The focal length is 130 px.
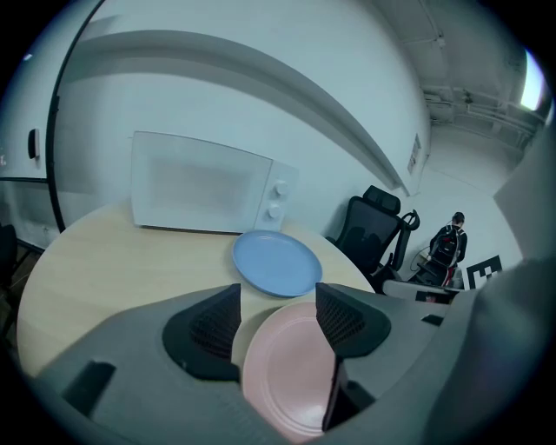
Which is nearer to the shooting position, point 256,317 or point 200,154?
point 256,317

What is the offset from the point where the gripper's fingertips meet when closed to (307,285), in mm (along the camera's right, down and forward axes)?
(66, 105, 185)

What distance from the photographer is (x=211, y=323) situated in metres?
0.054

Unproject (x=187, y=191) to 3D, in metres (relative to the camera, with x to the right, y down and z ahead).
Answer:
(-0.227, -0.073, 0.287)

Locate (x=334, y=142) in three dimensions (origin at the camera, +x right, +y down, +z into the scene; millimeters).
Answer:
(428, -582, 851)

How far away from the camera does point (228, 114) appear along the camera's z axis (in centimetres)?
53.5

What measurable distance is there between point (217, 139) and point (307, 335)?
815mm

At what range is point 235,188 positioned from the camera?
33.7cm

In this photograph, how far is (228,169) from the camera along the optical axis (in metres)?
0.307

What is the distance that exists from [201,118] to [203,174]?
1.583 feet

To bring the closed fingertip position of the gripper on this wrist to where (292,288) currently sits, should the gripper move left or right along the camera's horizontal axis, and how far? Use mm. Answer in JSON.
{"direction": "right", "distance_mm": 26}

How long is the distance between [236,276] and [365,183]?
1.463 metres

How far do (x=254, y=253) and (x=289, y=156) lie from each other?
66.6 centimetres

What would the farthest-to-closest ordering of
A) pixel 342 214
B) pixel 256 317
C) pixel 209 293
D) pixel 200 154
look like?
pixel 342 214 → pixel 200 154 → pixel 256 317 → pixel 209 293

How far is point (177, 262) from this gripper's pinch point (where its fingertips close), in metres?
0.269

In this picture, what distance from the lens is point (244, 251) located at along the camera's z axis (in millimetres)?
341

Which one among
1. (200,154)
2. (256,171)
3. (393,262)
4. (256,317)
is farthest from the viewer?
(393,262)

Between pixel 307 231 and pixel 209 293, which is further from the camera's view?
pixel 307 231

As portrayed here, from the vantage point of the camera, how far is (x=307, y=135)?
74.7cm

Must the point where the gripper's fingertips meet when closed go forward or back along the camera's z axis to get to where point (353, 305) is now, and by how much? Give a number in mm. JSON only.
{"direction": "back", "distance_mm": 57}

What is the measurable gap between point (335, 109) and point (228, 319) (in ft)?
3.367

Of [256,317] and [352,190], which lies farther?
[352,190]

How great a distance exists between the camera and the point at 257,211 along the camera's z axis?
39.6cm

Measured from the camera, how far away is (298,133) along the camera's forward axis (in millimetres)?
722

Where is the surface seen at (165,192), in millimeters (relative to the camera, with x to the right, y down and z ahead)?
(-278, -70, 263)

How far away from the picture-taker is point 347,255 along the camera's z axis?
1068 millimetres

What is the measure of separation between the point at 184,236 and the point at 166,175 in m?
0.170
